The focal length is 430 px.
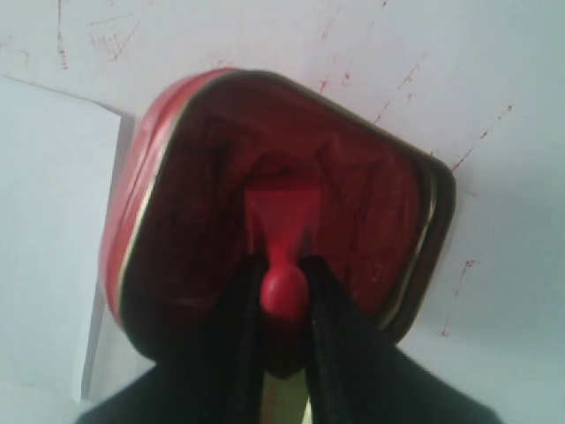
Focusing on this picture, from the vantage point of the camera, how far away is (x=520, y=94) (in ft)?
0.623

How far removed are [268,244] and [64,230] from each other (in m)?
0.126

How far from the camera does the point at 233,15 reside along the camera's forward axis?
180mm

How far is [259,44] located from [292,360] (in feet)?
0.429

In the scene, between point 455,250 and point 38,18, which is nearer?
point 38,18

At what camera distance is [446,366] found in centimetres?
21.2

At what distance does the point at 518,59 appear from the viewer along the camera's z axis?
187mm

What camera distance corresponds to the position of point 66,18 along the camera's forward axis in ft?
0.588

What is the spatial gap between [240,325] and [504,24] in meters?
0.171

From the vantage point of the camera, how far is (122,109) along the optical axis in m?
0.186

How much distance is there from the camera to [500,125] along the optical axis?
0.192m

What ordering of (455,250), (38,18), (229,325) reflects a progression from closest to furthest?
1. (229,325)
2. (38,18)
3. (455,250)

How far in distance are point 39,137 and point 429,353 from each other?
202mm

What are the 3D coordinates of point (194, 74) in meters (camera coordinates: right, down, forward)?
(-0.036, -0.050, 0.183)

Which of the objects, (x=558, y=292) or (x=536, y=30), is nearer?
(x=536, y=30)

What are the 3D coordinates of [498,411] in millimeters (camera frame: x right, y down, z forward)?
(107, 107, 217)

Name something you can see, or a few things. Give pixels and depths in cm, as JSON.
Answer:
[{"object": "red stamp", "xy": [282, 251], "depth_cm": 10.6}]

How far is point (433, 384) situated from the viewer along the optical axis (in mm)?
62
